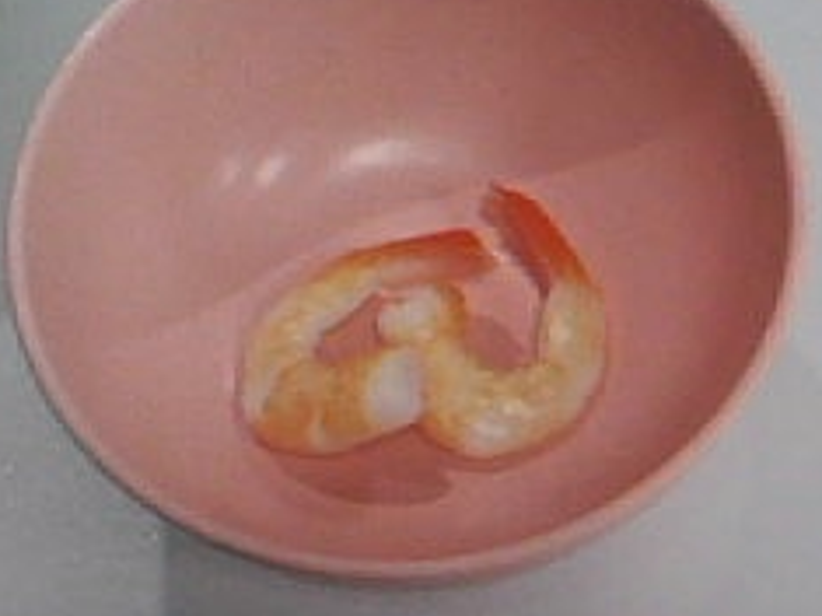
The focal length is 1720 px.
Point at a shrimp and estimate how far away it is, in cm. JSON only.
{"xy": [313, 404], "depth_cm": 31.9}
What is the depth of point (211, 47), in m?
0.324
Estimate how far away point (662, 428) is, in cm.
30.7
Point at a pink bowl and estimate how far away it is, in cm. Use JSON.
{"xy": [320, 85], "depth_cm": 33.9}
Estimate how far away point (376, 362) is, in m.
0.321
